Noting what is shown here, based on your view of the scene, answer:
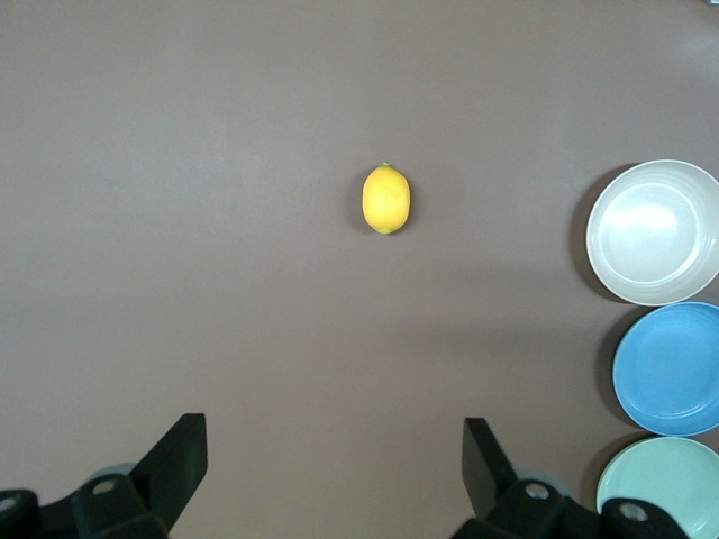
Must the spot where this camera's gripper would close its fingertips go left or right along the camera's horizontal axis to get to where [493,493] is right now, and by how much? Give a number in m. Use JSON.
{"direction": "right", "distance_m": 0.045}

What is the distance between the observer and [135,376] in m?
0.637

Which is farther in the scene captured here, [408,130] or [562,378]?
[562,378]

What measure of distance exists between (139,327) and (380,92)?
47.6cm

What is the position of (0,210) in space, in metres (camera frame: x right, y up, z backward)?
(-0.511, 0.090, -0.609)

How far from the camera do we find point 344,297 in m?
0.622

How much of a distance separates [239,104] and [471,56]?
1.046 ft

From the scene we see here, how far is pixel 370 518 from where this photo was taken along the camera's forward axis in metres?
0.662

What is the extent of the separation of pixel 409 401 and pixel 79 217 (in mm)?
541

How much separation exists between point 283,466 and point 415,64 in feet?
1.989

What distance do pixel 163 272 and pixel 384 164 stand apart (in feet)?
1.139

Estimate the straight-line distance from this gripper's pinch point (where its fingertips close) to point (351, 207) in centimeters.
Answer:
46.9

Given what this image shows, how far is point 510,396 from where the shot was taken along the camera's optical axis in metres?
0.639

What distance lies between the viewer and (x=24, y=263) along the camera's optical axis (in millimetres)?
618

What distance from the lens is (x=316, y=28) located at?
57.7cm

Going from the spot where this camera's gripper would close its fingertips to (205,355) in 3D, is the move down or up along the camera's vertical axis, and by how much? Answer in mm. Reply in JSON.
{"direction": "down", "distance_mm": 56}

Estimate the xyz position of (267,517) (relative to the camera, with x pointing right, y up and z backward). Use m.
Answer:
(-0.146, -0.372, -0.662)

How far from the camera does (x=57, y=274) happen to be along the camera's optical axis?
620 mm

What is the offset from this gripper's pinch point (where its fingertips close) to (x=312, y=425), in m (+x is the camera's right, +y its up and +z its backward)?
(-0.064, -0.161, -0.480)

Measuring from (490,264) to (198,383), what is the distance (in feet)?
1.501

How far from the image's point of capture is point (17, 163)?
601 millimetres

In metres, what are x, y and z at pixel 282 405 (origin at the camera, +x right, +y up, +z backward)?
(-0.119, -0.194, -0.641)

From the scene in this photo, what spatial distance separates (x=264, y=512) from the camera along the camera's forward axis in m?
0.661

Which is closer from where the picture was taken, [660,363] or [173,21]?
[173,21]
